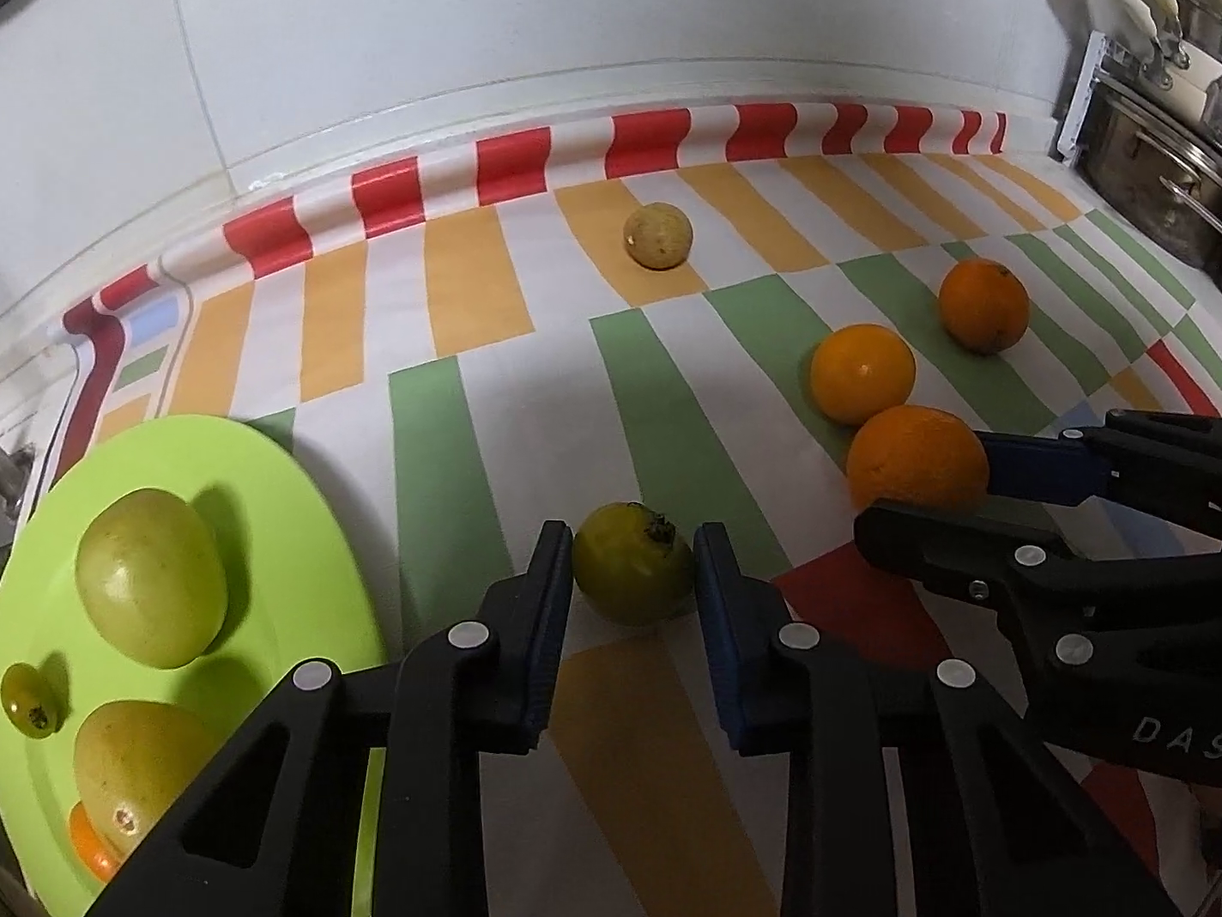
gripper aperture needed for the green fruit seen at (631, 561) in inches? Answer in JSON. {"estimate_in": 1.1}
what is distance of the green plate to the camera
Measure in inches. Answer in JSON. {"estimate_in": 4.3}
